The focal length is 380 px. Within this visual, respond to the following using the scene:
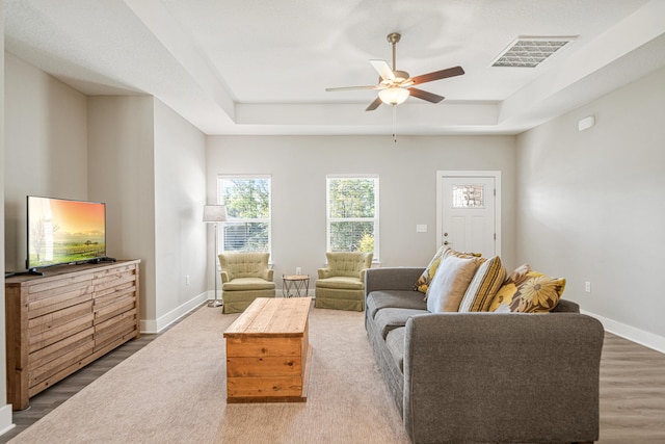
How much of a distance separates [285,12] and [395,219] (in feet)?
12.5

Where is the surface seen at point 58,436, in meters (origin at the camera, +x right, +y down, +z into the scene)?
(-1.55, 1.21, 2.18)

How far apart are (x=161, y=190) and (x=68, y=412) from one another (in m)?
2.56

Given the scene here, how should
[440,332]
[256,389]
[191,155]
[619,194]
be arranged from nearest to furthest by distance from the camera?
[440,332], [256,389], [619,194], [191,155]

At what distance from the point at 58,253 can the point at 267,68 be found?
271 centimetres

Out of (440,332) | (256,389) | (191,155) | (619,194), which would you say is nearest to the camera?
(440,332)

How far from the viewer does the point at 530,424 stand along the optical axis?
191 cm

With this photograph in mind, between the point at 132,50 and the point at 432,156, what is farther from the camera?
the point at 432,156

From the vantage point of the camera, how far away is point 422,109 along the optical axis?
18.2 ft

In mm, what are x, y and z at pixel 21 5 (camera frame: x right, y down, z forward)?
(-2009, -1395, 2482)

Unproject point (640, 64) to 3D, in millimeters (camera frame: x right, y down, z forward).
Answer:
(2772, -1411, 3459)

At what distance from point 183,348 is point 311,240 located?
2882 mm

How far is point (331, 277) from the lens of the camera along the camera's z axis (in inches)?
223

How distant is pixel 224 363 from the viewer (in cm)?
333

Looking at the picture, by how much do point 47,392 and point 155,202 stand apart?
6.89ft

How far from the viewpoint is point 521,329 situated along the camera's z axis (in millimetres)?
1882

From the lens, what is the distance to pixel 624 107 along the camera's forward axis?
13.2ft

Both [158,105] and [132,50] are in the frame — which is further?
[158,105]

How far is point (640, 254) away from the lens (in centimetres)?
384

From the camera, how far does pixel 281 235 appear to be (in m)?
6.18

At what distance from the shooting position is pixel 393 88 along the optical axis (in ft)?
11.2

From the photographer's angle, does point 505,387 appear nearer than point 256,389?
Yes

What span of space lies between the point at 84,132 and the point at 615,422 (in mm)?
5252
